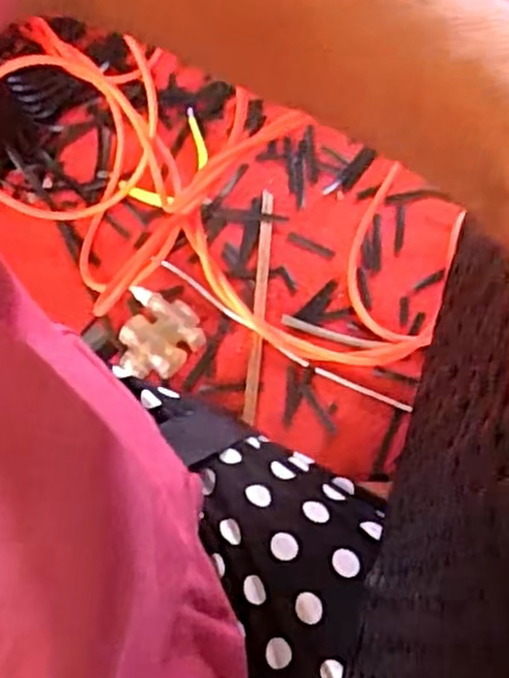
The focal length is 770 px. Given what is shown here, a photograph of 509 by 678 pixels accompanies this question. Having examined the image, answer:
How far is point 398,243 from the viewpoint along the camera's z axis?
0.864 meters

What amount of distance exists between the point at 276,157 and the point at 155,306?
0.794 ft

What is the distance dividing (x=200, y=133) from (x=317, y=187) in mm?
172

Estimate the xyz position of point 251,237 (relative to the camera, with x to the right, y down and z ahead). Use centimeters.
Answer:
(-0.2, -11.4, 87.9)

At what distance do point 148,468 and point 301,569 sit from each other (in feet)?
0.377

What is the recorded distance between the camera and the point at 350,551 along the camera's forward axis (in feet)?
1.196

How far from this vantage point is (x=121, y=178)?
2.935 ft

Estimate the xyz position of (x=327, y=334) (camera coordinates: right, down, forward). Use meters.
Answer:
(0.080, -0.004, 0.828)

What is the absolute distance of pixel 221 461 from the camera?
40.2 cm

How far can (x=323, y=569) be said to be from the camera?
1.182 ft

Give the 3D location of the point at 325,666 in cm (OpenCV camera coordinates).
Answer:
(3.2, 14.7, 34.1)

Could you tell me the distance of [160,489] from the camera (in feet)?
0.957

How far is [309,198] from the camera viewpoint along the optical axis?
894mm

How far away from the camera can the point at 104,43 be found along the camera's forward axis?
963mm

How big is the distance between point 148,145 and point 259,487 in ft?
1.829

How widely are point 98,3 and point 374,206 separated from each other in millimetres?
667

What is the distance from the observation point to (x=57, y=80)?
938 millimetres
